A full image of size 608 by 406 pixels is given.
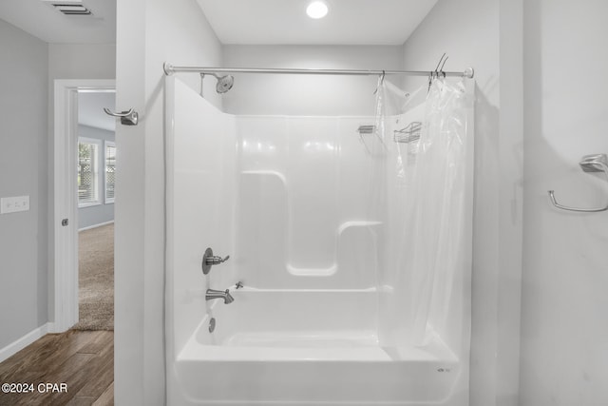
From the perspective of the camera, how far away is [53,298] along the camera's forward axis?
2.43 meters

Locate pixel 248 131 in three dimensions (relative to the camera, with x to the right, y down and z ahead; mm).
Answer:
(-413, -530, 2148)

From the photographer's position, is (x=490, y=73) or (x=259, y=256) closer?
(x=490, y=73)

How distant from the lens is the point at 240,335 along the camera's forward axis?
203 cm

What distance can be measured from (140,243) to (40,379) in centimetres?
165

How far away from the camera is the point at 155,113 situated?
124cm

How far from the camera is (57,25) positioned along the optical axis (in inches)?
82.3

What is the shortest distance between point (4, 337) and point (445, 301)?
2.98 metres

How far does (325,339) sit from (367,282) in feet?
1.66

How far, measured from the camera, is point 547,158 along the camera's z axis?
109 centimetres

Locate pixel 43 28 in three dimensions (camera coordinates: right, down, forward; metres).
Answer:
(-1.93, -1.29, 2.14)

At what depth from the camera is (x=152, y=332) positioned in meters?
1.23

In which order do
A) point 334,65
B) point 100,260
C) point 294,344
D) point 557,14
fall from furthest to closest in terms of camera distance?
point 100,260
point 334,65
point 294,344
point 557,14

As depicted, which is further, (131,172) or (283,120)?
(283,120)

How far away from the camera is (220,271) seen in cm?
191

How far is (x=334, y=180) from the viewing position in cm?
218

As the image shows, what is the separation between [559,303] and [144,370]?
63.6 inches

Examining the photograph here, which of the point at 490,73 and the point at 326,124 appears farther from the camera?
the point at 326,124

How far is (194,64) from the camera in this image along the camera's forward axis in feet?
5.65

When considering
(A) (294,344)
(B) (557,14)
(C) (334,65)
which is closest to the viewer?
(B) (557,14)

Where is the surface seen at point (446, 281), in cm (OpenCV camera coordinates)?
(63, 35, 129)

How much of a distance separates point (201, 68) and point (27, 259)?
2.23 metres

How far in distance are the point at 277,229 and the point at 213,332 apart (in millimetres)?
810
